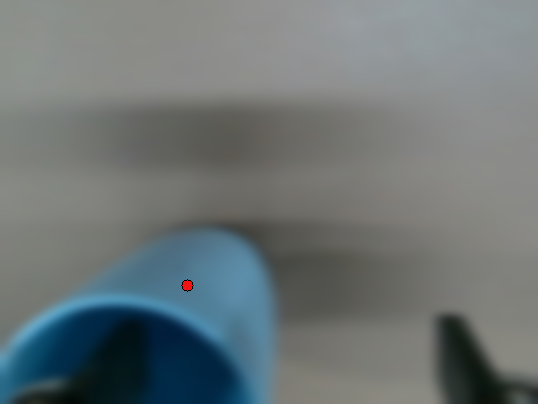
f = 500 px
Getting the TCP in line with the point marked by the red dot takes 3.2 cm left and 1.7 cm up.
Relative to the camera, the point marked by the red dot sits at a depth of 15.4 cm.
